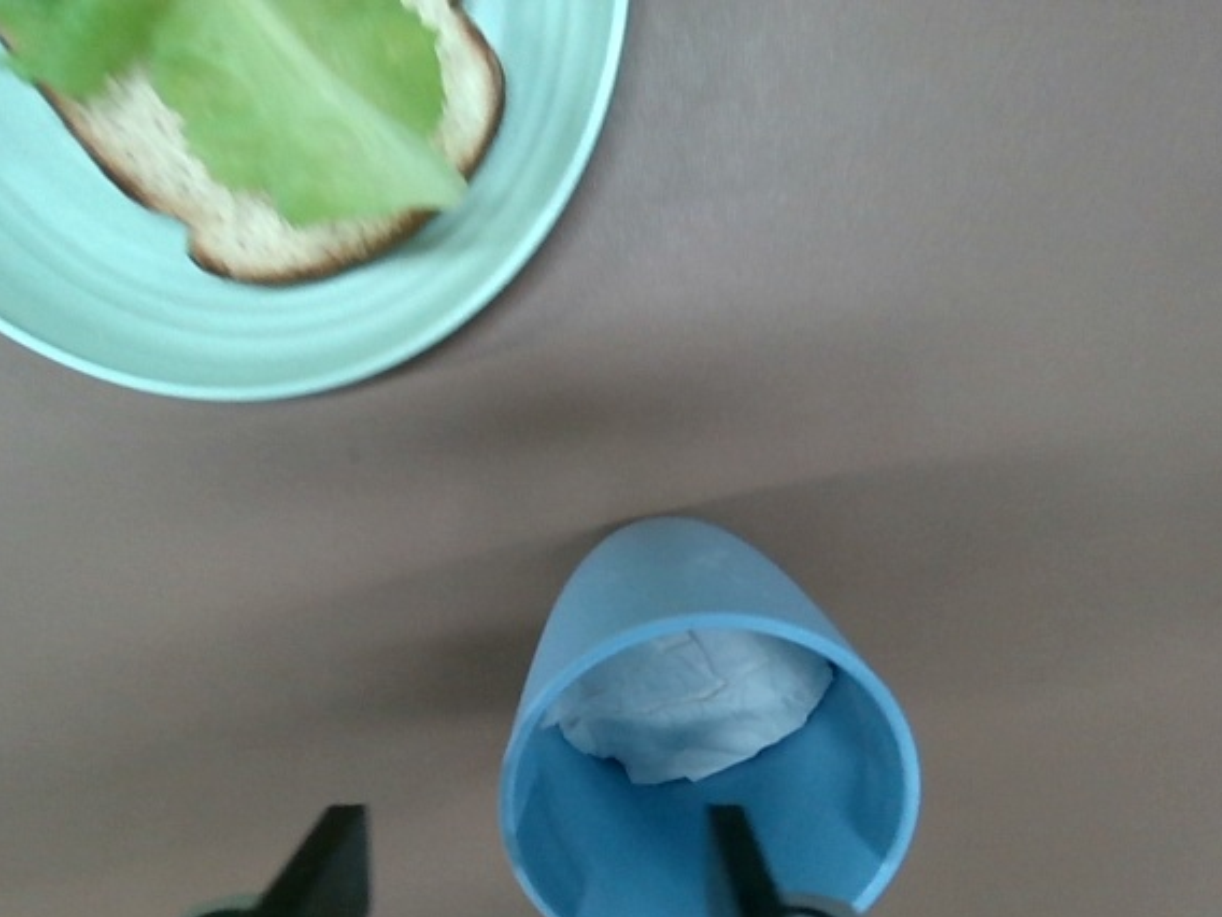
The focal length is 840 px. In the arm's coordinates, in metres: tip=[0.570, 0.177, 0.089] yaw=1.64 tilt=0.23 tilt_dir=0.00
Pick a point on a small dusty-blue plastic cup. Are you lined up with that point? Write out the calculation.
Small dusty-blue plastic cup: pixel (607, 851)
Going straight down, the gripper lands at: (535, 841)
Error right in the picture ≈ 0.015 m
Error up in the picture ≈ -0.021 m
Picture right, in the arm's axes = (cos(yaw), sin(yaw)) = (cos(1.64), sin(1.64)) = (-0.069, 0.998)
Picture up, in the arm's axes = (-sin(yaw), cos(yaw)) = (-0.998, -0.069)
Move = error right × picture right + error up × picture up = 0.015 × (-0.069, 0.998) + (-0.021) × (-0.998, -0.069) = (0.020, 0.016) m
Target = tip + move = (0.570, 0.177) + (0.020, 0.016) = (0.590, 0.193) m
Distance to move = √(0.020² + 0.016²) = 0.026 m
Lined up (within 0.02 m)? 0.026 ≥ 0.02, so no
